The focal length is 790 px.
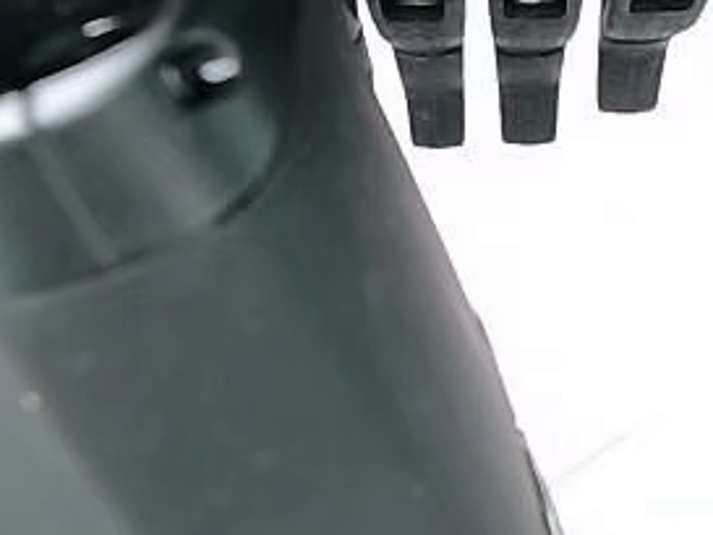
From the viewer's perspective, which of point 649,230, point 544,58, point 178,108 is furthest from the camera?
point 649,230

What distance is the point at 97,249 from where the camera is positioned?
0.06m

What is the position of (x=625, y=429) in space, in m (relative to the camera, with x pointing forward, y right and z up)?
(0.530, 0.185, -0.110)

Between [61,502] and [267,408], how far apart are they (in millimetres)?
513

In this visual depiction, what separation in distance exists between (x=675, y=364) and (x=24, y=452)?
429 millimetres

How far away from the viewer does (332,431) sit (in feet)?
0.21

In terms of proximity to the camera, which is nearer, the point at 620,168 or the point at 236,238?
the point at 236,238

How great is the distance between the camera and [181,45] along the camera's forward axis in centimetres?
5.2

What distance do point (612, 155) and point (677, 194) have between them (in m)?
0.07

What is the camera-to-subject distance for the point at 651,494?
0.51 metres

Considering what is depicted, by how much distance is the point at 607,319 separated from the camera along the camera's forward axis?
22.37 inches

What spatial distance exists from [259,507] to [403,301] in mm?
20

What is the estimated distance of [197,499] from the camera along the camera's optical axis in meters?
0.07

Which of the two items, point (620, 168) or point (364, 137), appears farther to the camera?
point (620, 168)

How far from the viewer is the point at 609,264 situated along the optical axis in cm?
58.2

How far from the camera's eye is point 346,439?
0.06 m

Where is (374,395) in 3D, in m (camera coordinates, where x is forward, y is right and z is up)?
(0.064, 0.002, -0.010)

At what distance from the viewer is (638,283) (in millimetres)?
561

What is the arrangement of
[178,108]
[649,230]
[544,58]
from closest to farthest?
[178,108] → [544,58] → [649,230]

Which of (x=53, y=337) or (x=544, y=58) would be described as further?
(x=544, y=58)

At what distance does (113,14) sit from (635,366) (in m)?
0.54

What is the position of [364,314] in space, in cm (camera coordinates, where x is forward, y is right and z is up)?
(6.2, 0.1, -0.4)
